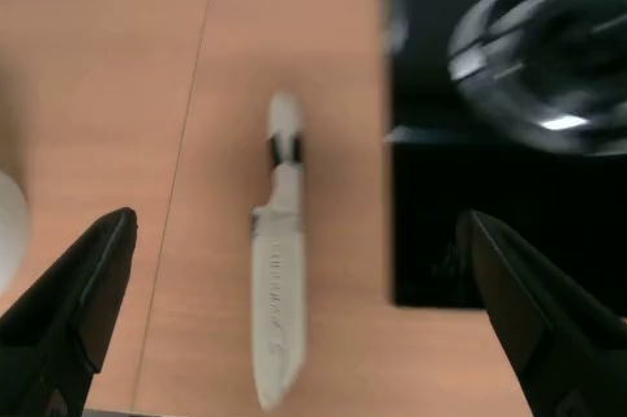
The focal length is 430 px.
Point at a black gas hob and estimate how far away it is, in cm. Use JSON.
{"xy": [596, 209], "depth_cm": 33.7}
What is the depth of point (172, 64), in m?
0.449
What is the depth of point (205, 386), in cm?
32.4
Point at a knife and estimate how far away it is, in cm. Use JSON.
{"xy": [279, 317], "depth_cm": 32.3}
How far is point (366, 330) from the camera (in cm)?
32.6
